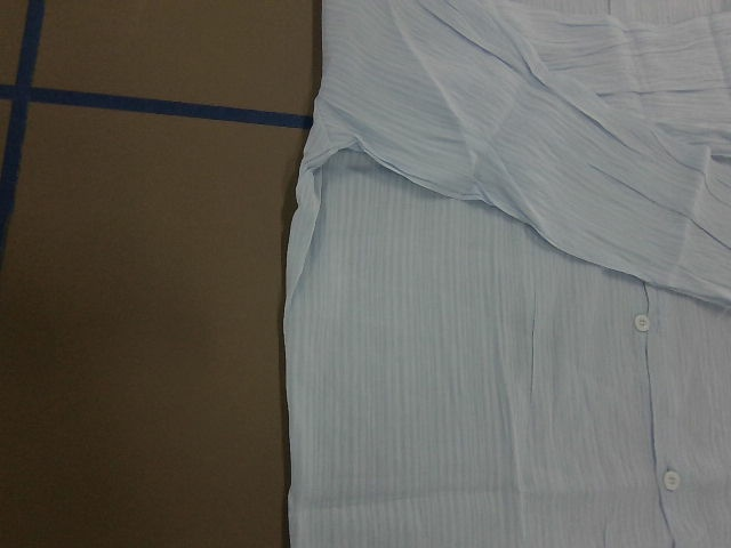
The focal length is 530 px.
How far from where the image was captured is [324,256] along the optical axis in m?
0.346

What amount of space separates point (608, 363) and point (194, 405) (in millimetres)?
281

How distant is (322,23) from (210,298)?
8.44 inches

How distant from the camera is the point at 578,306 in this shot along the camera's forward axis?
0.381 meters

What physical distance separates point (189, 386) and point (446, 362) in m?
0.162

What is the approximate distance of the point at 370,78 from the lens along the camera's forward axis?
1.256ft

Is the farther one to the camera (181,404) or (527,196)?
(527,196)

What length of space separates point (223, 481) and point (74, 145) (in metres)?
0.222

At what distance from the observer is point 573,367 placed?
1.217 feet

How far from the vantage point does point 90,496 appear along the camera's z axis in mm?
290

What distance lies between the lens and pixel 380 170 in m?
0.369

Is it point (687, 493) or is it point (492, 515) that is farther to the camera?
point (687, 493)

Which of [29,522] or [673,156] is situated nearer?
[29,522]

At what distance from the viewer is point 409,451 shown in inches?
13.11

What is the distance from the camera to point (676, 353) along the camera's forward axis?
0.392 m

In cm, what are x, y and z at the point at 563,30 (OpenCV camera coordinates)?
(16.1, -20.1, 43.2)

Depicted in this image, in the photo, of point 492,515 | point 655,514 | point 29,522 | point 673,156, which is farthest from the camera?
point 673,156

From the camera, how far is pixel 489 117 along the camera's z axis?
0.396 metres

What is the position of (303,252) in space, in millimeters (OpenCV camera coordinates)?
(-40, -16, 340)

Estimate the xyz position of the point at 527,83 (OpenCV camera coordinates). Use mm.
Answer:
(125, -150, 411)

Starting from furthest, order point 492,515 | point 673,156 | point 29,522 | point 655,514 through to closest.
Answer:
point 673,156 > point 655,514 > point 492,515 > point 29,522

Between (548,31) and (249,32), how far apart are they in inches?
9.36

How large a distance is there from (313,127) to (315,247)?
8.5 centimetres
